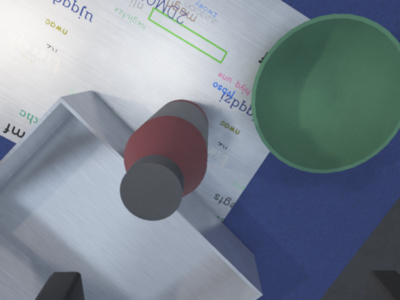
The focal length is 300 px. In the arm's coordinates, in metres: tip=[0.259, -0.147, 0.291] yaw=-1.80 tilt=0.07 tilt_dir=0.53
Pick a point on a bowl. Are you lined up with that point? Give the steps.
Bowl: pixel (328, 94)
Going straight down, the gripper lands at: (215, 146)
Gap right in the picture ≈ 0.103 m
Gap up in the picture ≈ 0.053 m
Picture right, in the arm's axes = (cos(yaw), sin(yaw)) = (cos(-1.80), sin(-1.80)) = (-0.227, -0.974)
Picture up, in the arm's axes = (-sin(yaw), cos(yaw)) = (0.974, -0.227)
Move = gap right × picture right + gap up × picture up = 0.103 × (-0.227, -0.974) + 0.053 × (0.974, -0.227) = (0.028, -0.112) m
New position = tip + move = (0.259, -0.147) + (0.028, -0.112) = (0.287, -0.259) m
Distance to move = √(0.028² + (-0.112)²) = 0.115 m
Lined up (within 0.02 m)? 0.115 ≥ 0.02, so no
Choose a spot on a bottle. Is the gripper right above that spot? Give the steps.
Bottle: pixel (158, 170)
Going straight down, the gripper lands at: (215, 146)
Gap right in the picture ≈ -0.029 m
Gap up in the picture ≈ 0.031 m (measured parallel to the ground, though from here the point appears below the landing spot)
Picture right, in the arm's axes = (cos(yaw), sin(yaw)) = (cos(-1.80), sin(-1.80)) = (-0.227, -0.974)
Picture up, in the arm's axes = (-sin(yaw), cos(yaw)) = (0.974, -0.227)
Move = gap right × picture right + gap up × picture up = -0.029 × (-0.227, -0.974) + 0.031 × (0.974, -0.227) = (0.037, 0.021) m
New position = tip + move = (0.259, -0.147) + (0.037, 0.021) = (0.296, -0.126) m
Distance to move = √(0.037² + 0.021²) = 0.043 m
Lined up (within 0.02 m)? 0.043 ≥ 0.02, so no
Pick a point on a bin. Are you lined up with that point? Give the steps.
Bin: pixel (94, 226)
Going straight down, the gripper lands at: (215, 146)
Gap right in the picture ≈ -0.128 m
Gap up in the picture ≈ -0.089 m
Picture right, in the arm's axes = (cos(yaw), sin(yaw)) = (cos(-1.80), sin(-1.80)) = (-0.227, -0.974)
Picture up, in the arm's axes = (-sin(yaw), cos(yaw)) = (0.974, -0.227)
Move = gap right × picture right + gap up × picture up = -0.128 × (-0.227, -0.974) + (-0.089) × (0.974, -0.227) = (-0.058, 0.145) m
New position = tip + move = (0.259, -0.147) + (-0.058, 0.145) = (0.201, -0.002) m
Distance to move = √((-0.058)² + 0.145²) = 0.156 m
Lined up (within 0.02 m)? 0.156 ≥ 0.02, so no
